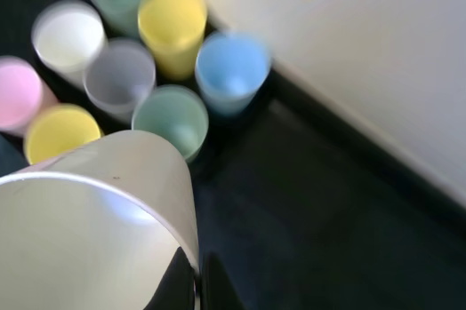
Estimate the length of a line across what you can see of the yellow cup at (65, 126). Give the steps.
Real size ~ 7.0 cm
Endpoints: (24, 144), (90, 116)
Size in pixels = sqrt((90 - 24)**2 + (144 - 116)**2) = 72 px
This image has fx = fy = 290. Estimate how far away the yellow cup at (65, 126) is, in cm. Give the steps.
Distance = focal length * real size / size in pixels = 290 * 7.0 / 72 = 28.2 cm
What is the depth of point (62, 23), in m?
0.320
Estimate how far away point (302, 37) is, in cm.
29.2
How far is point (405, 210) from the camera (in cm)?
34.5
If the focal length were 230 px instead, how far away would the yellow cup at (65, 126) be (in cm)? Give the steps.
Distance = focal length * real size / size in pixels = 230 * 7.0 / 72 = 22.4 cm
